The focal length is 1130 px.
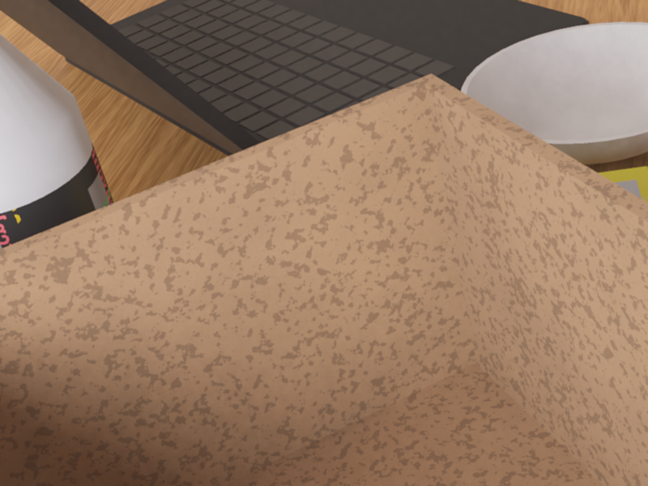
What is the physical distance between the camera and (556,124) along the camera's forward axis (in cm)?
56.2

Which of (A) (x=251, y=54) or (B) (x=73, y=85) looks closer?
(A) (x=251, y=54)

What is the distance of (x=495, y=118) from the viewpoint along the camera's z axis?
333 millimetres

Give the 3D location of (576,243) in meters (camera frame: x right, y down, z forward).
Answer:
(0.070, 0.000, 0.311)

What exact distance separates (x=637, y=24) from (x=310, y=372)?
0.964 feet

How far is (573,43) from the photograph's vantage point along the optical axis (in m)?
0.591

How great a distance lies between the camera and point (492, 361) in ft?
1.336

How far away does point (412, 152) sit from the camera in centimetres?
37.2

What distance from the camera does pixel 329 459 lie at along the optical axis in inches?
15.66

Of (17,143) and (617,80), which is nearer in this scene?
(17,143)

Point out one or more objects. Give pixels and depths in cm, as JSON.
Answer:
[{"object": "laptop", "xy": [278, 54], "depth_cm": 69.1}]

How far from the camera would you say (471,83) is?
564 mm

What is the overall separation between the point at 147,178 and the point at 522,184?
1.079 feet

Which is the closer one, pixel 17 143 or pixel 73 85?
pixel 17 143

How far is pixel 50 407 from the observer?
35.5cm

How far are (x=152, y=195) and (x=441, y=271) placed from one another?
4.45 inches

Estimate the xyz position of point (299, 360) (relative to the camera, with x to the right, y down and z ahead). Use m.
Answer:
(-0.009, 0.041, 0.389)

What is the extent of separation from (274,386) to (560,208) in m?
0.128
